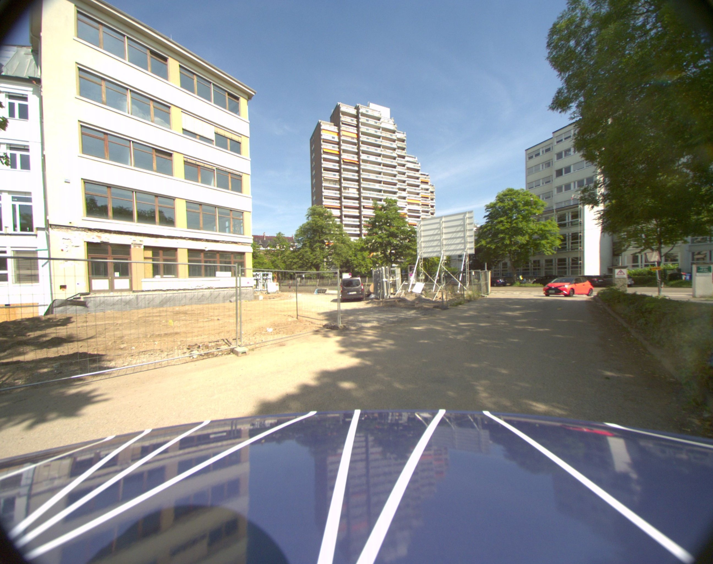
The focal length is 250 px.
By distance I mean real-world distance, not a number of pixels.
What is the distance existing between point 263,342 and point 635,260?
56.1 meters

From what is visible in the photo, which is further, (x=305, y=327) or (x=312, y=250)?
(x=312, y=250)

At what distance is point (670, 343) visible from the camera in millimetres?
3980

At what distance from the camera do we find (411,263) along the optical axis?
4524 centimetres

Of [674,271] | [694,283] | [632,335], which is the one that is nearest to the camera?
[632,335]

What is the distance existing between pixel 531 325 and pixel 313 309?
36.7 ft

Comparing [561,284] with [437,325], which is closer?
[437,325]

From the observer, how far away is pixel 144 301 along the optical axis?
63.0ft

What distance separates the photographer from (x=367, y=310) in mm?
14420

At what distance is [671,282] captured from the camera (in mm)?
26538

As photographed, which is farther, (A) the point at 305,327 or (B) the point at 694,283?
(B) the point at 694,283

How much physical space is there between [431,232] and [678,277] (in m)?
32.3

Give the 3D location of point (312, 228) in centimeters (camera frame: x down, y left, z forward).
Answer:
(-809, 665, 3630)

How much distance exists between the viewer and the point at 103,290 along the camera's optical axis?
17.7 m

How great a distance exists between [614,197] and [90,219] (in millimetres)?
27130

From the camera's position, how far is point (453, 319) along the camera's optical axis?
34.4 feet

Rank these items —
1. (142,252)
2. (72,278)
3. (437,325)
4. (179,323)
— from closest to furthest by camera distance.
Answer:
(437,325), (179,323), (72,278), (142,252)

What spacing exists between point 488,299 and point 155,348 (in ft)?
61.4

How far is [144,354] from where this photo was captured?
6.16m

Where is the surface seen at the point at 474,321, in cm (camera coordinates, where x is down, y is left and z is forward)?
(144, -460, 989)

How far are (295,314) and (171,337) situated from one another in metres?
6.27

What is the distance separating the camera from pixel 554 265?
4006cm

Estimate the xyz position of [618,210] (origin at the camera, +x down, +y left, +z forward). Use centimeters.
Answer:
(-193, -682, 654)
